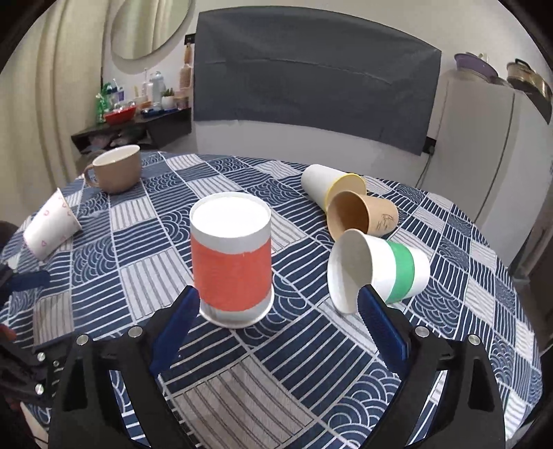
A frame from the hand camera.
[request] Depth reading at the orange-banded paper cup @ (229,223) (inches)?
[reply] About 5 in from the camera.
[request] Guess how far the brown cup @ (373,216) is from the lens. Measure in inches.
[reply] 9 in or so.
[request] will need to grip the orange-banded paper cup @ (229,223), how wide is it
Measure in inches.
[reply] Around 2 in across.
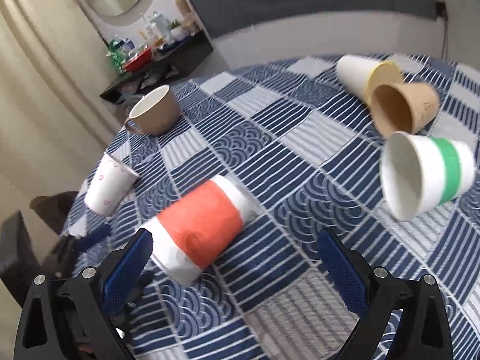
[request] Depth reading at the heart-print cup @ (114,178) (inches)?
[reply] About 11 in from the camera.
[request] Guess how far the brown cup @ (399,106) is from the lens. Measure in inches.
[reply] 7 in or so.
